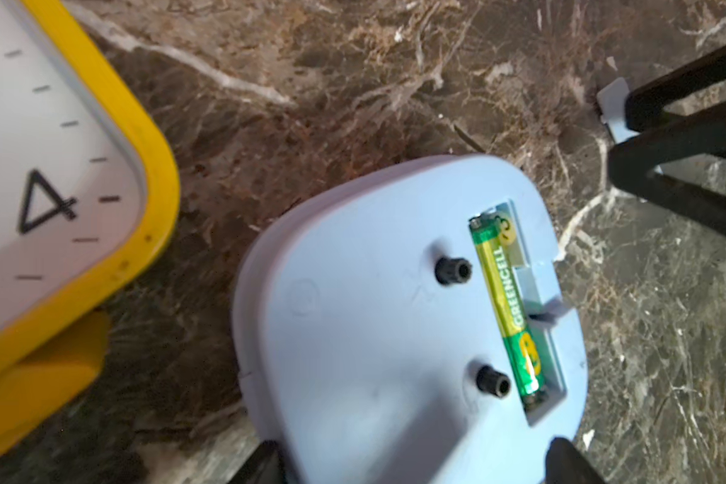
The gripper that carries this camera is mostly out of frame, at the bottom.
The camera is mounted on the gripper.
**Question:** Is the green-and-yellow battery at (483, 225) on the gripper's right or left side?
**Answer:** right

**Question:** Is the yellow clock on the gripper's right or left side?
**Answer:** left

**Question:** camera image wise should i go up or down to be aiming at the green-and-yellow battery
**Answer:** up

